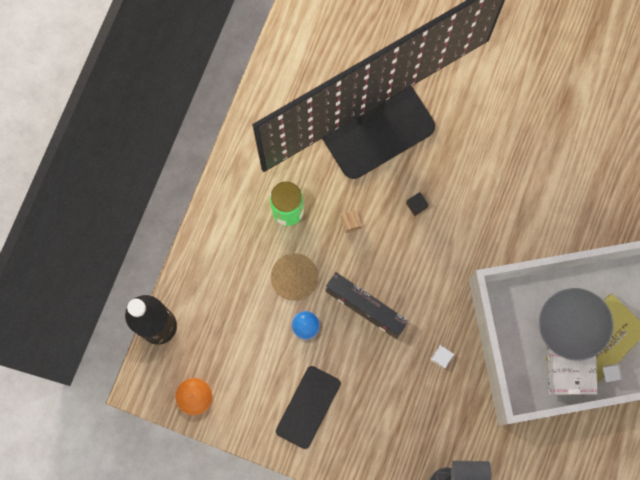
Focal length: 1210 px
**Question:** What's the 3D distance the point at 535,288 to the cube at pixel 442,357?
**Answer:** around 24 cm

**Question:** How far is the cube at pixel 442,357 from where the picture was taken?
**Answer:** around 240 cm

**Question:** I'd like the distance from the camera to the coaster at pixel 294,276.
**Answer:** around 246 cm

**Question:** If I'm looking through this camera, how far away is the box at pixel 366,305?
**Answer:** around 237 cm

